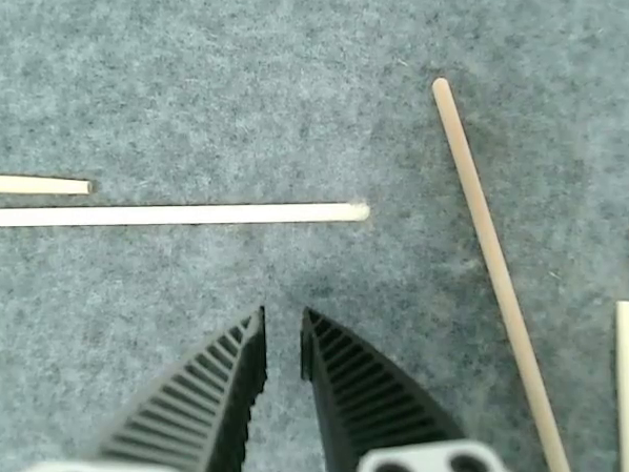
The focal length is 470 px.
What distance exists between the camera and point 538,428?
6.93 inches

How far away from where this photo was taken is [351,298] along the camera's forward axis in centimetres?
17.9

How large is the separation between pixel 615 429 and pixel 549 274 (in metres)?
0.06

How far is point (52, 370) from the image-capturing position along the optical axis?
0.577 feet

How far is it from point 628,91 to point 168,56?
7.12 inches

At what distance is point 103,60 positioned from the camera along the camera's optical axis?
0.618ft

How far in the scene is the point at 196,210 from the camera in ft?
0.59

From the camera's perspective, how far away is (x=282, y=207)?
181 millimetres

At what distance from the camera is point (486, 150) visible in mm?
185

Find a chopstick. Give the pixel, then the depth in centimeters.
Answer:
(170, 213), 18.0 centimeters

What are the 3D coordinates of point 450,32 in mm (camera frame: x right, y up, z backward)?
(54, 81, -190)

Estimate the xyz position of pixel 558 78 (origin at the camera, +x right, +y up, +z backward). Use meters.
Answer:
(0.095, 0.062, -0.188)

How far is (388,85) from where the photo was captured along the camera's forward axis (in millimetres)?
188

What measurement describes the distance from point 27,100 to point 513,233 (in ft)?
0.64

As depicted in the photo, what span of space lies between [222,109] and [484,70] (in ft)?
0.34
